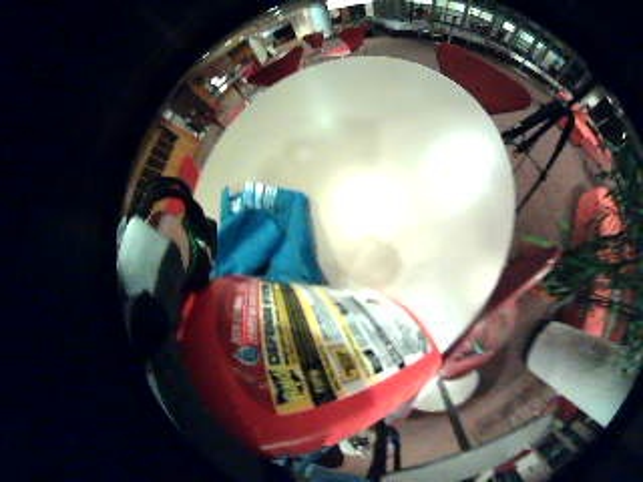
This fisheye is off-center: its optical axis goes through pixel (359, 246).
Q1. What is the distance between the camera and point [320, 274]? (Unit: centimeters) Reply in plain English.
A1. The camera is separated from point [320, 274] by 21.1 cm.

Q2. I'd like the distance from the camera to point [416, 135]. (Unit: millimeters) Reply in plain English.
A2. The estimated depth of point [416, 135] from the camera is 201 mm.

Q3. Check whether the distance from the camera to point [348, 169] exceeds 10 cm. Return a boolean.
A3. true

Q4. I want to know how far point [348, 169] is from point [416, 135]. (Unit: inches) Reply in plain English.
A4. Straight-line distance, point [348, 169] to point [416, 135]: 5.0 in.

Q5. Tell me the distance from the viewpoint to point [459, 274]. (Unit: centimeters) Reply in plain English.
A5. From the viewpoint of this photo, point [459, 274] is 17.4 cm away.

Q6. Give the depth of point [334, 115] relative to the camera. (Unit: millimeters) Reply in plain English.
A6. The estimated depth of point [334, 115] from the camera is 239 mm.

